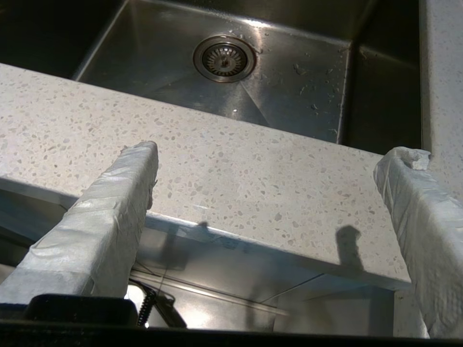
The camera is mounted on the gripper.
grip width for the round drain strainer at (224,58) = 11.4 cm
